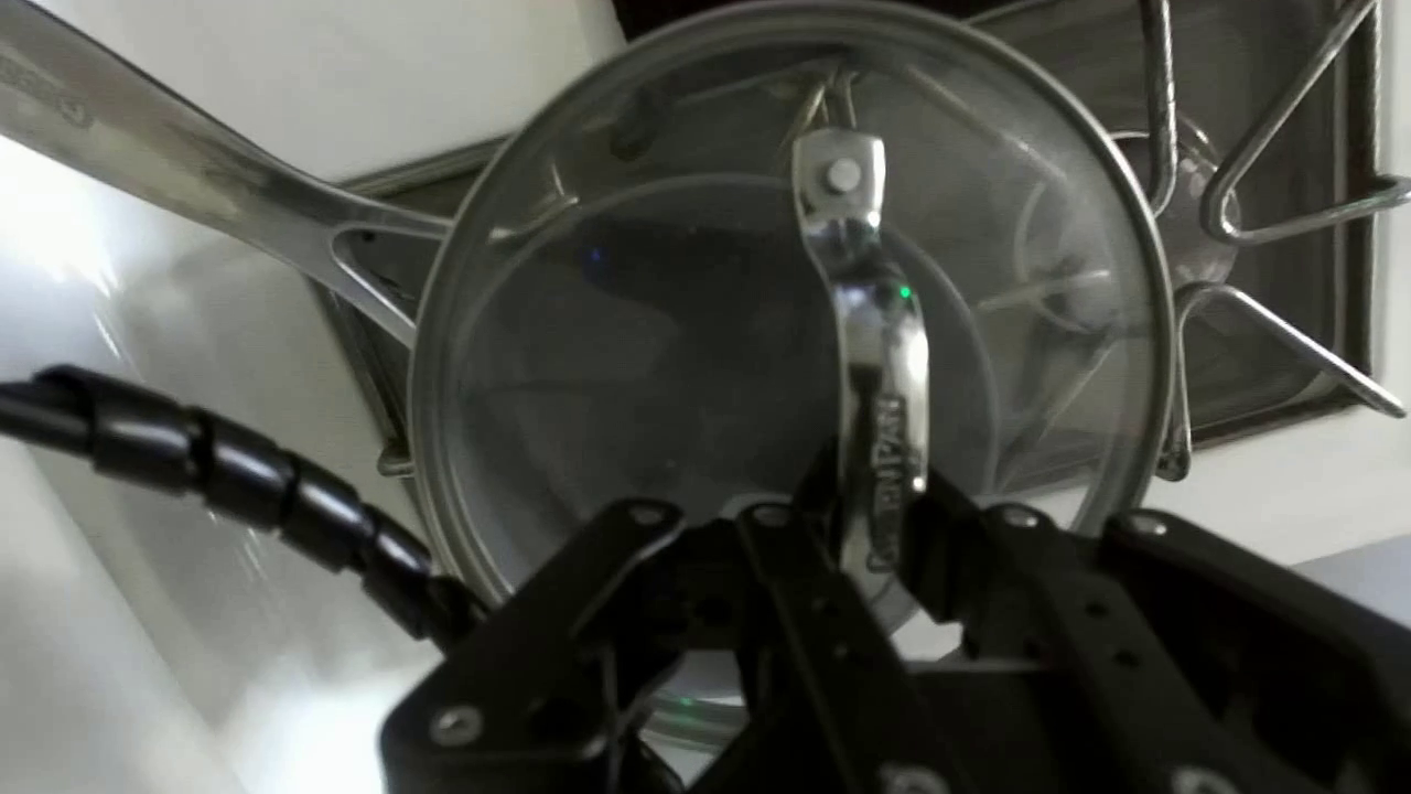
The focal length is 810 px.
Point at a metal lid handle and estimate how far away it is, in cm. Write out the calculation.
Position in the image: (872, 332)
Edges: (837, 125), (901, 524)
Apparent size = √((901 - 837)² + (524 - 125)²) = 404 px
Actual size ≈ 7.6 cm
Depth = focal length · actual size / apparent size = 810 · 7.6 / 404 = 15.2 cm
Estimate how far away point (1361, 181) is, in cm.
34.5
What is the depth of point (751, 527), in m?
0.121
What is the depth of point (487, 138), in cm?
32.3
